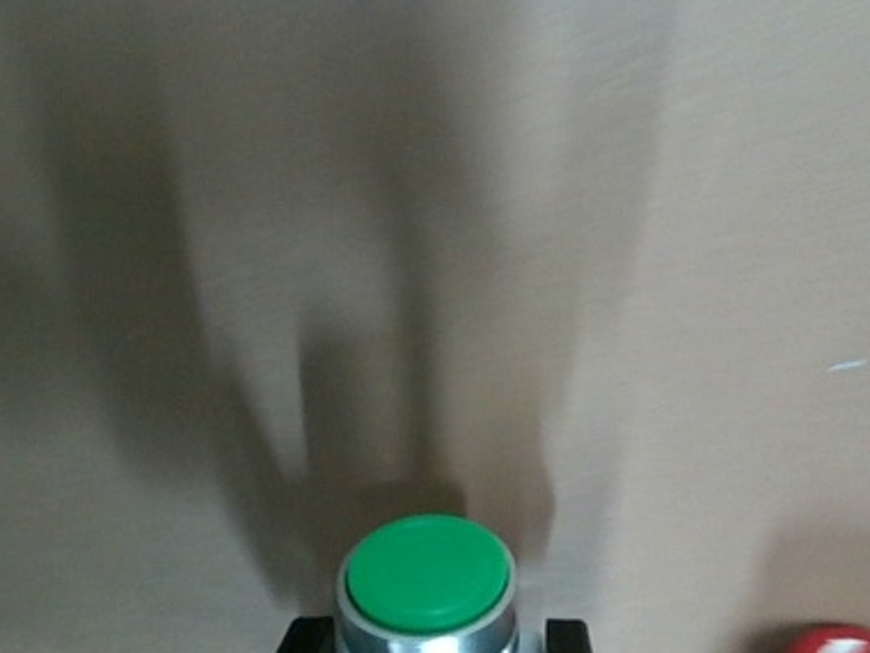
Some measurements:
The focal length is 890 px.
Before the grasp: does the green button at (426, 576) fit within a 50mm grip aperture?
Yes
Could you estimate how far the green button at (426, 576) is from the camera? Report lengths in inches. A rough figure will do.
5in
